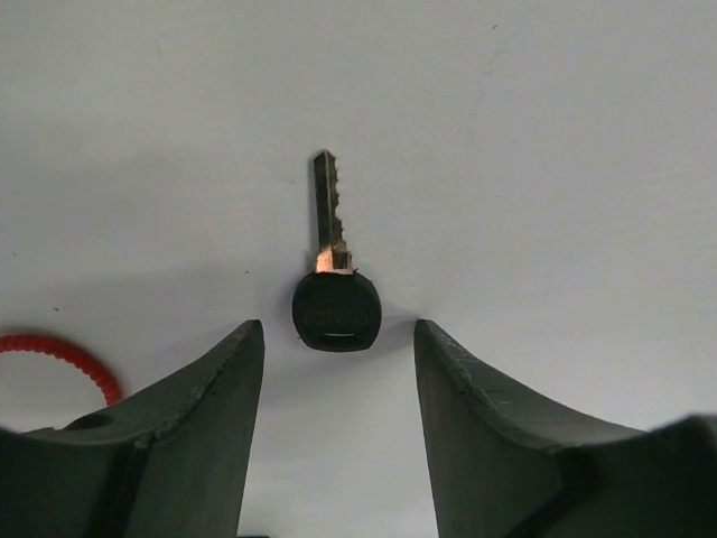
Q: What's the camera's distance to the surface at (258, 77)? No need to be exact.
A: 4 in
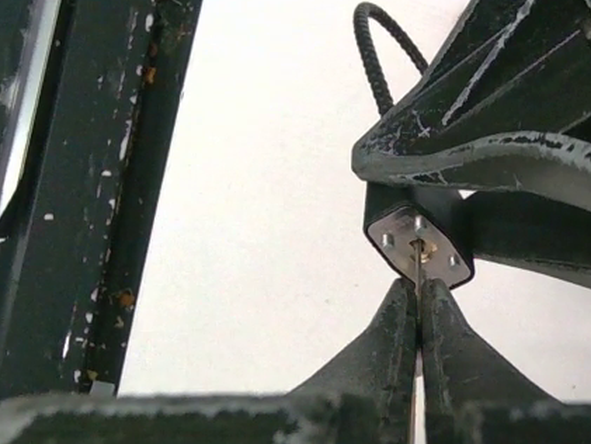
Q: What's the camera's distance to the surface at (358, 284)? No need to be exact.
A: 16 in
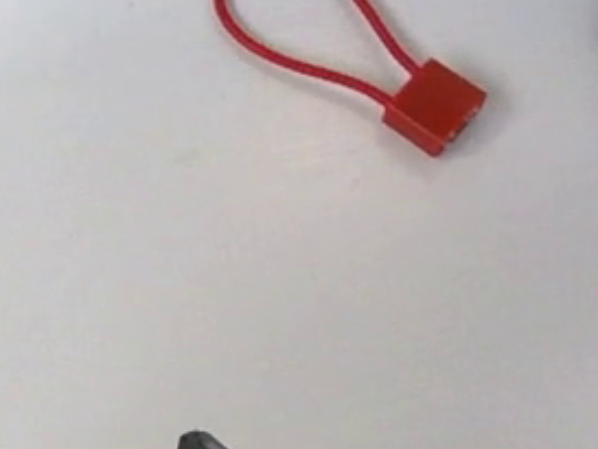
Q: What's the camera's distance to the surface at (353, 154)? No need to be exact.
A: 18 in
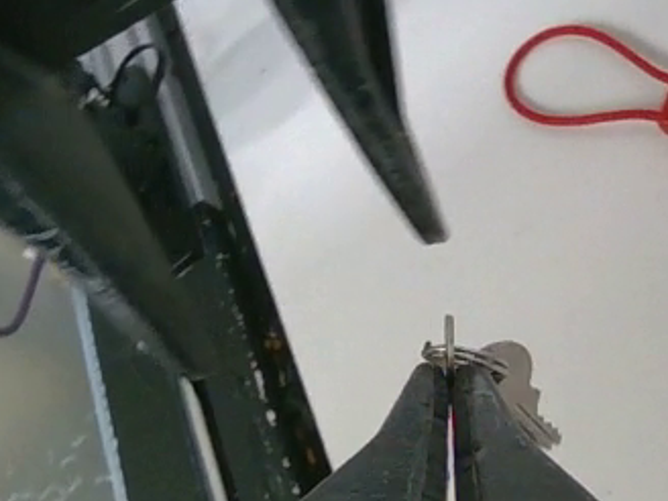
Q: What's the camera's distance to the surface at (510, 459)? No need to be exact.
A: 4 in
